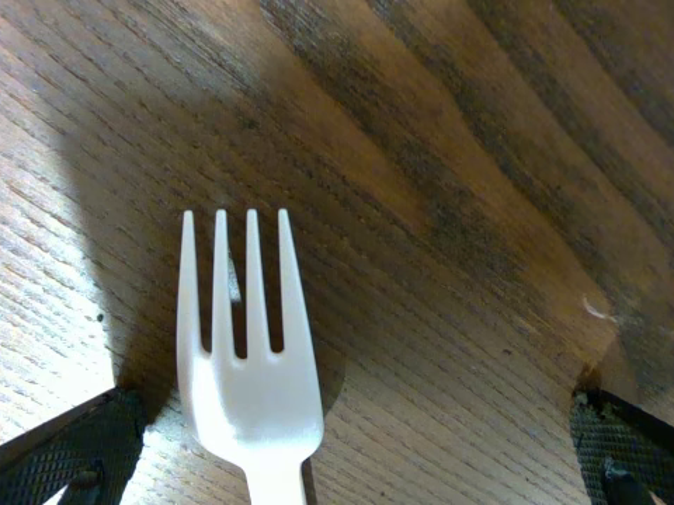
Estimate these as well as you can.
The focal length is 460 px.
Question: Tell me how far it is between the spot at x=2, y=279 and the spot at x=260, y=286. [centimetres] Reply in plain English.
Answer: My estimate is 4.8 centimetres.

Question: Let me check the distance from the spot at x=294, y=333 to the spot at x=261, y=479. [centimetres] Reply in plain English.
Answer: That's roughly 4.1 centimetres.

Question: Estimate how far from the lens the spot at x=361, y=472 is. [centimetres] Reply in plain English.
Answer: 10.6 centimetres from the camera.

Question: Quick one: depth of the spot at x=159, y=194? [centimetres] Reply in plain English.
Answer: I'd estimate 7.7 centimetres.

